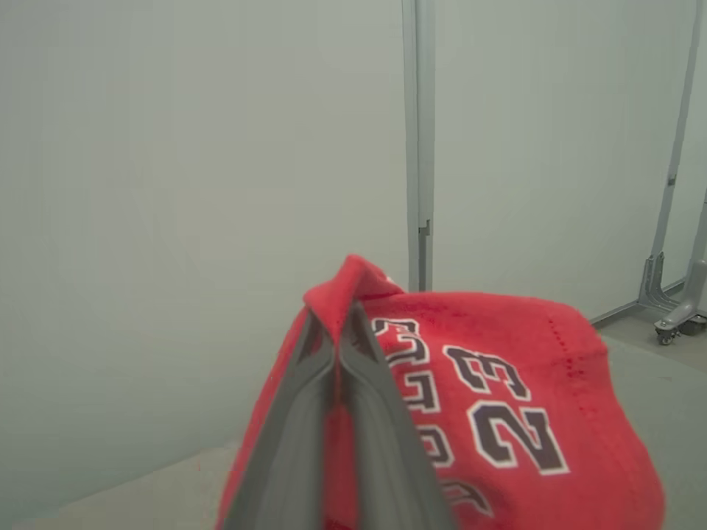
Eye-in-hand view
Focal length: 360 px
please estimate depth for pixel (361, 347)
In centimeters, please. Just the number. 8.6
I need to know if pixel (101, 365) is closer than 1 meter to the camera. Yep
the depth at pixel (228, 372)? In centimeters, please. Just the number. 62.8
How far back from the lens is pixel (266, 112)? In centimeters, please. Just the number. 55.2
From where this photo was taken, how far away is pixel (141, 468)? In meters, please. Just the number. 0.593
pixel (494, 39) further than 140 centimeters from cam Nope
